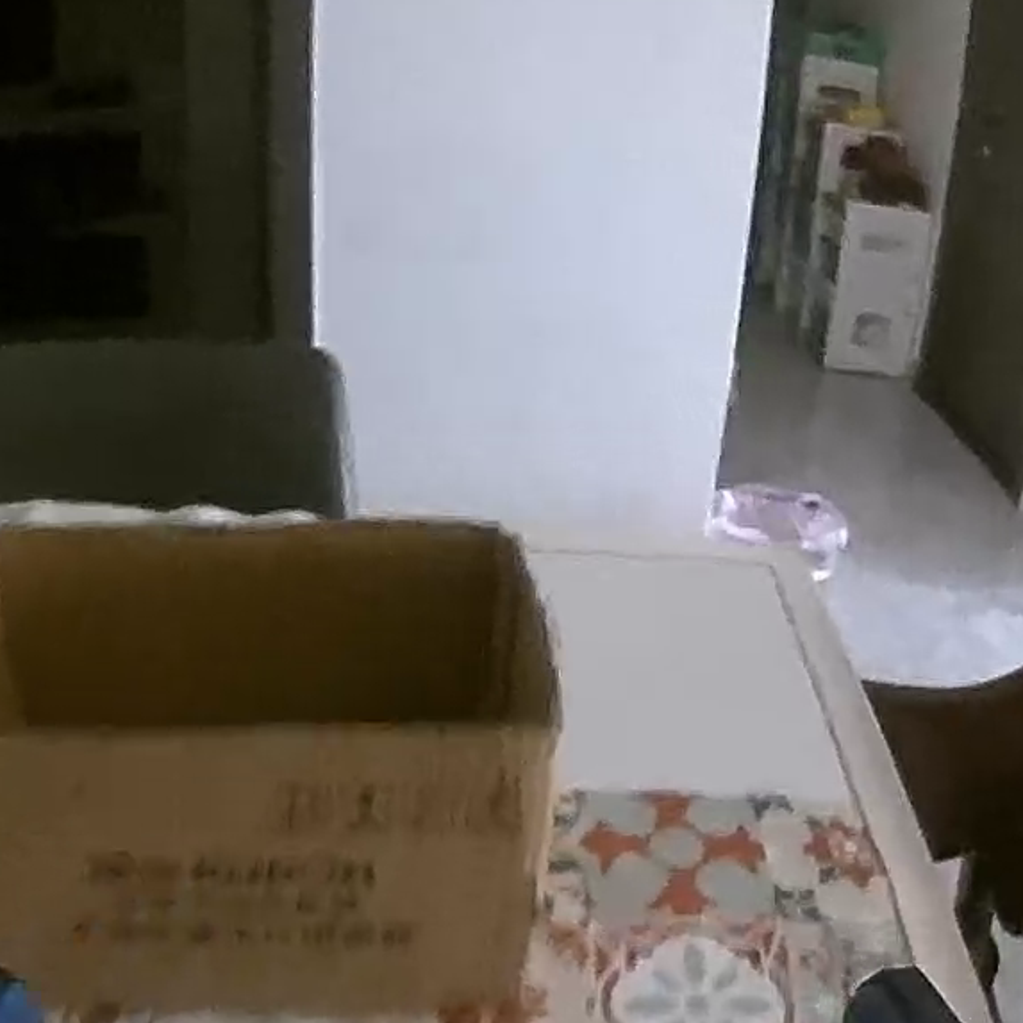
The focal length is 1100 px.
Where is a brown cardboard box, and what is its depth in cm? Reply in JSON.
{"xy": [252, 768], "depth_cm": 34.9}
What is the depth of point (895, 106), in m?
3.340
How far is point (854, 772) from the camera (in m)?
0.572
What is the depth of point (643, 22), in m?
1.226
